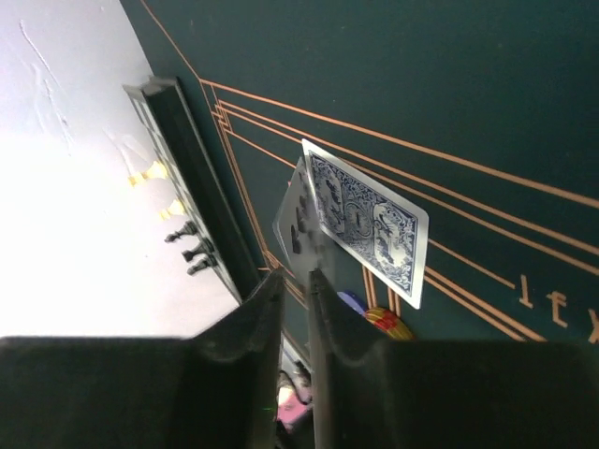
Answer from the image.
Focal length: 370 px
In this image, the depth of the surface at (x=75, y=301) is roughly fifty-eight centimetres.
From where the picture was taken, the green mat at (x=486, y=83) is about nine centimetres away.
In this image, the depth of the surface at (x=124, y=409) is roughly three centimetres.
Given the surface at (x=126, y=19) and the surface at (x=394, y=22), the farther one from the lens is the surface at (x=126, y=19).
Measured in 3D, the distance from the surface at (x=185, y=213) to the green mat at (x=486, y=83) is fifty-three centimetres.
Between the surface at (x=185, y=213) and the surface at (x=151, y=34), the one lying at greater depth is the surface at (x=185, y=213).
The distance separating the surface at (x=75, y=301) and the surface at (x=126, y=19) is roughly forty-two centimetres.
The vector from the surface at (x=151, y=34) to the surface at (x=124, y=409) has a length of forty-three centimetres.
